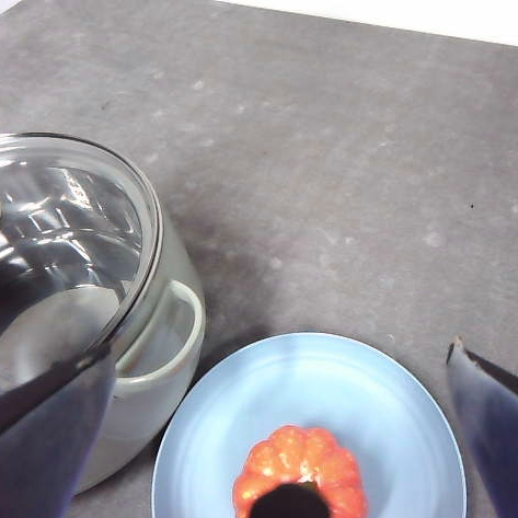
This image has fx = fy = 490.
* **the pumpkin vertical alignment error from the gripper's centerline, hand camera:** down by 0.145 m
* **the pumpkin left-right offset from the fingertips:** right by 0.011 m
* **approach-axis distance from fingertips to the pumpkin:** 0.107 m
